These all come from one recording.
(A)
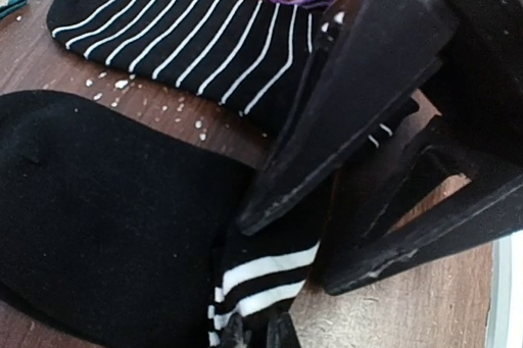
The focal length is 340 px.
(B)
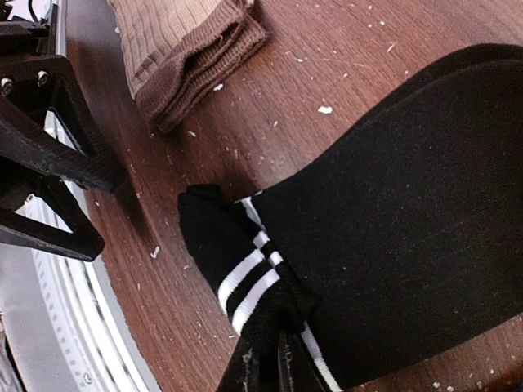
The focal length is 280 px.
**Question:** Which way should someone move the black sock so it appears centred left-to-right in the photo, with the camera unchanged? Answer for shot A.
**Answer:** Right.

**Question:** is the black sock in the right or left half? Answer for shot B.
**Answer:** Right.

